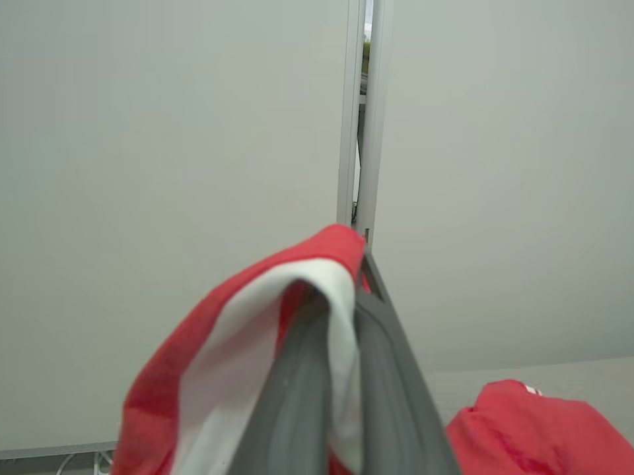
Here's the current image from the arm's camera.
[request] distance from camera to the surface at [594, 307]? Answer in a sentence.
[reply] From the lens, the surface at [594, 307] is about 781 mm away.
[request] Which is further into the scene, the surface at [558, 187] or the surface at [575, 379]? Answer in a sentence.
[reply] Of the surface at [558, 187] and the surface at [575, 379], the one farther from the camera is the surface at [558, 187].
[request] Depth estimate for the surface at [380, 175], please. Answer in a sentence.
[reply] The distance from the camera to the surface at [380, 175] is 611 mm.
